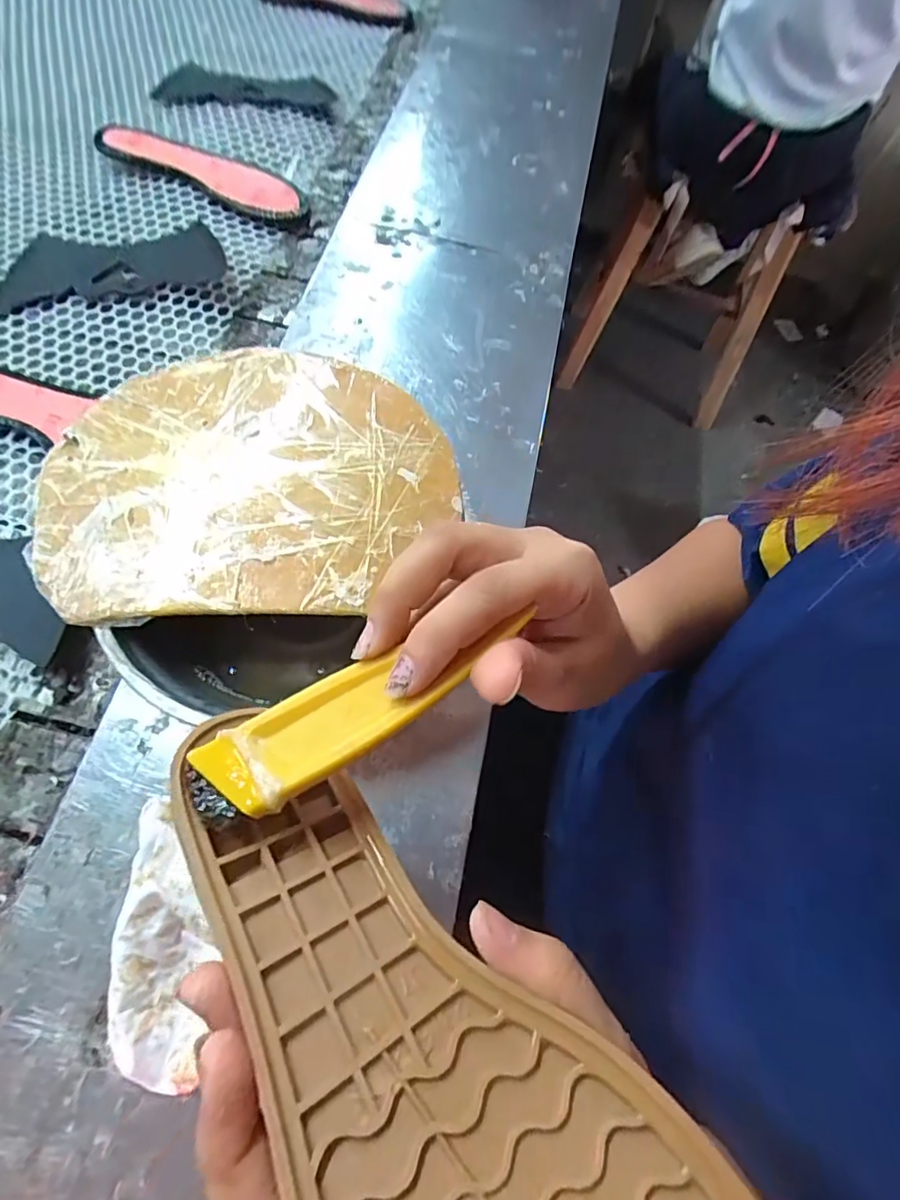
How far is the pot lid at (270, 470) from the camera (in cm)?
33.6
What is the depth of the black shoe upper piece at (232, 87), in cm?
64.2
